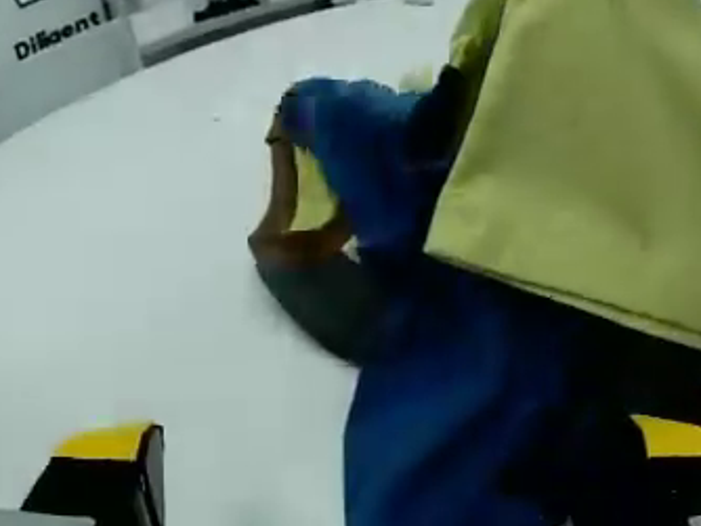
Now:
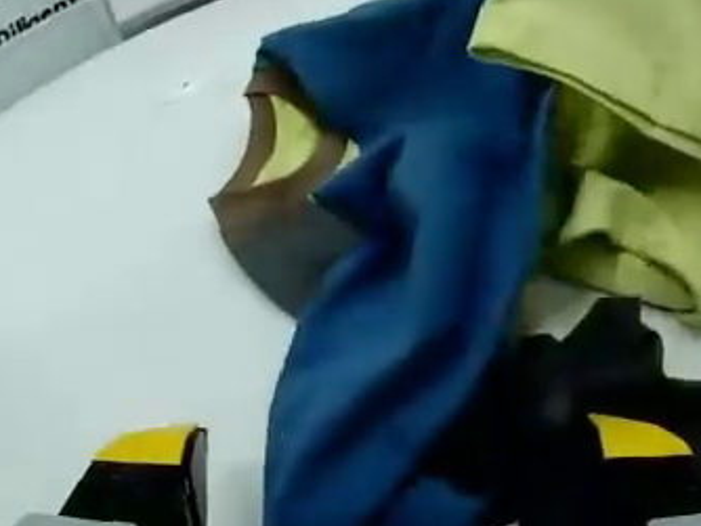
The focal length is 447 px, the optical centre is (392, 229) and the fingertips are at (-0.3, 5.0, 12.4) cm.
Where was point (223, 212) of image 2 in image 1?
[260, 253]
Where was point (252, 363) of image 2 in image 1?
[291, 396]
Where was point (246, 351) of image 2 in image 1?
[284, 385]
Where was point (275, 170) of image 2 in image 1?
[307, 220]
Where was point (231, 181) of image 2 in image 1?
[263, 224]
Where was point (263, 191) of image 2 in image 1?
[296, 239]
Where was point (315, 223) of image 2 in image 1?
[351, 270]
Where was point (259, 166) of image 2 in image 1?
[289, 214]
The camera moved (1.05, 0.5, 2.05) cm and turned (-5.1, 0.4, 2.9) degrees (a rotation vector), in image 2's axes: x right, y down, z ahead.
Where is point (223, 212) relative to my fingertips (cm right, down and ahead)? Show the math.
Match in image 1: (260, 253)
Lens distortion: too large to triangulate
Depth ≈ 21.6 cm
Right of the camera ≈ -8.6 cm
Down from the camera ≈ -0.9 cm
From the fingertips = (right, down, depth) - fingertips = (-8.6, -0.9, 21.6) - (-0.3, 5.0, 12.4) = (-8.3, -5.9, 9.2) cm
Would the fingertips close on that exact spot? no
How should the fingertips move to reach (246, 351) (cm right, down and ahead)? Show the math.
Match in image 1: (284, 385)
Lens distortion: small
With the camera's turn undone = (284, 385) rotated by (5.1, -0.4, -2.9) degrees = (290, 347)
Parallax in x = 290 - 246 = 44 px
Pixels from centre = 290 - 392 = -102 px
Depth = (focal length · move right - pixels from centre · move ahead) / parallax = (447 · 1.05 - (-102) · 2.05) / 44 = (469.35 - (-209.1)) / 44 = 678.45 / 44 = 15.4 cm
Right of the camera ≈ -5.3 cm
Down from the camera ≈ 4.5 cm
From the fingertips = (right, down, depth) - fingertips = (-5.3, 4.5, 15.4) - (-0.3, 5.0, 12.4) = (-5.0, -0.5, 3.0) cm
Would the fingertips close on that exact spot? no
